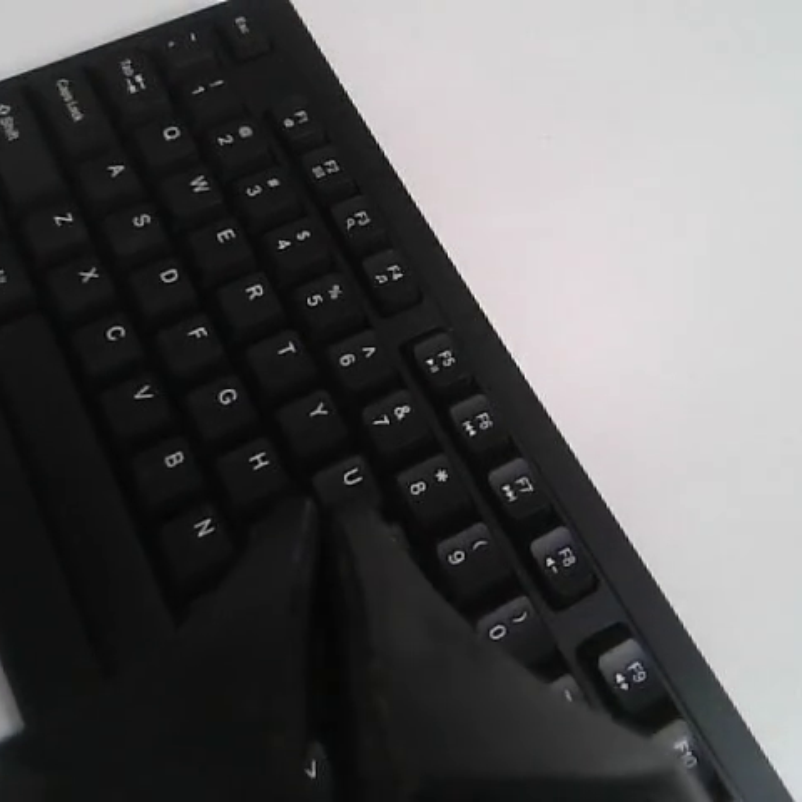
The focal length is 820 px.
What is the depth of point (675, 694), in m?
0.19
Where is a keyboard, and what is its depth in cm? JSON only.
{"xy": [181, 309], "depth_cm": 22.1}
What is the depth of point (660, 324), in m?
0.26
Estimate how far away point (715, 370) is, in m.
0.25
